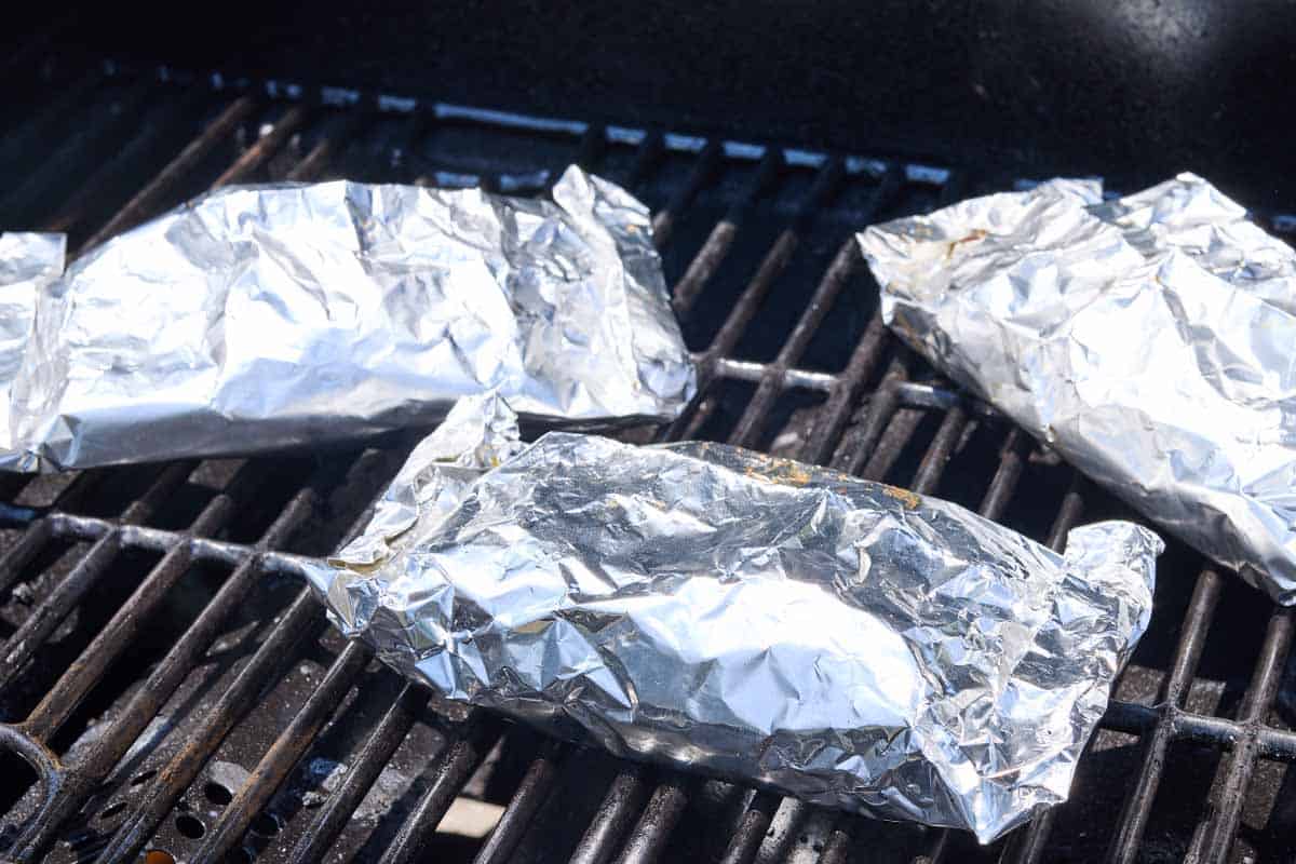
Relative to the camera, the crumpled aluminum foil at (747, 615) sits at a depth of 56.2 centimeters.
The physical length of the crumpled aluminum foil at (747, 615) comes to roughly 23.0 centimeters.
